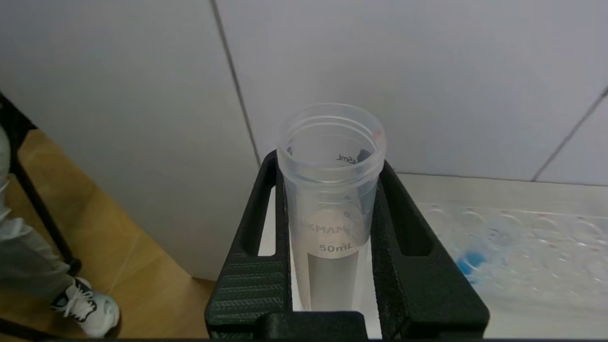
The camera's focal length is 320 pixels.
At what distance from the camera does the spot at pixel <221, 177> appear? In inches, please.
24.2
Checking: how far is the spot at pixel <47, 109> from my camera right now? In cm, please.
54.4
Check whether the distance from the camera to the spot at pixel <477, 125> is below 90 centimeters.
Yes.
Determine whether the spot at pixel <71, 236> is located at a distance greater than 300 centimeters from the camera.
No.
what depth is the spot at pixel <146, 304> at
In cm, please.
119.1
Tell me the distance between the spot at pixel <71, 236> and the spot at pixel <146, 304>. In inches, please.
21.1
